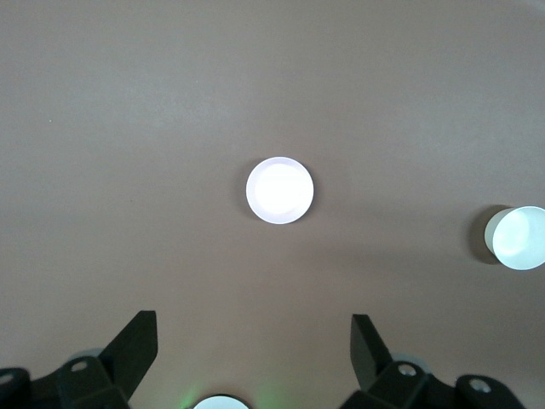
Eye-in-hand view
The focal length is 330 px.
The white bowl at (278, 187) — how wide is it in reality in m?
~0.123m

